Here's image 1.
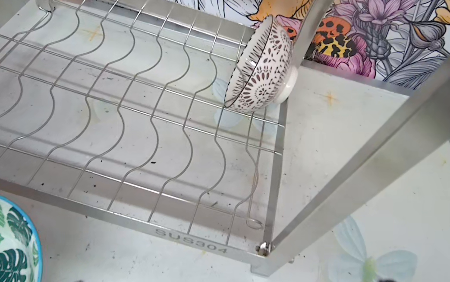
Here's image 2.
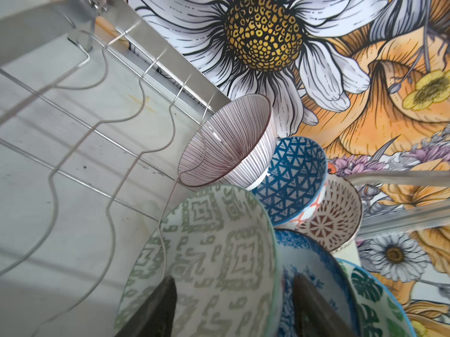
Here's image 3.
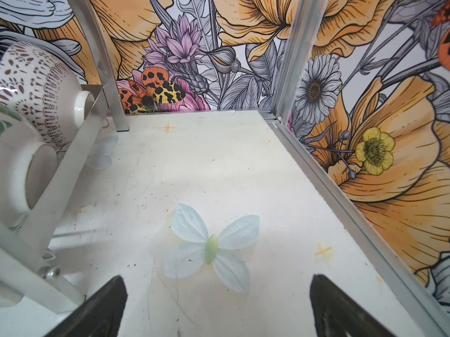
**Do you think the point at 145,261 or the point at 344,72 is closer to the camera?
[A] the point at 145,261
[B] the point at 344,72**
A

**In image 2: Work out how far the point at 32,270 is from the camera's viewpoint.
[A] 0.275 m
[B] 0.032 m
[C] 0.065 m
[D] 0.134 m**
D

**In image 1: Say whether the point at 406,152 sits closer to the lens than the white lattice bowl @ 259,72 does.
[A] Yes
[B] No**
A

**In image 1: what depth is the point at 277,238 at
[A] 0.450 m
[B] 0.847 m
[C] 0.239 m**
C

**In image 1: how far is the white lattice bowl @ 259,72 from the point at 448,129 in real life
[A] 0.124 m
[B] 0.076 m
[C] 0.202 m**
C

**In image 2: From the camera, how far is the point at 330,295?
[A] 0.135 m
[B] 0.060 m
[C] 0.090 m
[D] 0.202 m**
A

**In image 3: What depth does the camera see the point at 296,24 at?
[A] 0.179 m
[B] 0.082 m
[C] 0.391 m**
C

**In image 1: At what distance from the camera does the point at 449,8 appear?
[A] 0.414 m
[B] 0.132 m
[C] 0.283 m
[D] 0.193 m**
A

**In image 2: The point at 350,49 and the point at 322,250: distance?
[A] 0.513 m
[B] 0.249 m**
B

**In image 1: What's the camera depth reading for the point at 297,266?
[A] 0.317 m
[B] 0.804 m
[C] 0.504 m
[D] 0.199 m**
A

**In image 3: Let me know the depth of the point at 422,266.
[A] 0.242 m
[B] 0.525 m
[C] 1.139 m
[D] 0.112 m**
A

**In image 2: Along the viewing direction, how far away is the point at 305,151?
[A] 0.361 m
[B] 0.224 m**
B

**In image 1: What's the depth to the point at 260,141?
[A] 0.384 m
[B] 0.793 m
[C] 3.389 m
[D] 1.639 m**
A

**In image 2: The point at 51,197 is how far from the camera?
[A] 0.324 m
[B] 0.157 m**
B

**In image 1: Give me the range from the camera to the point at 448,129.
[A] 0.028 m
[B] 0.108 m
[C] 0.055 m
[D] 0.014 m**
B

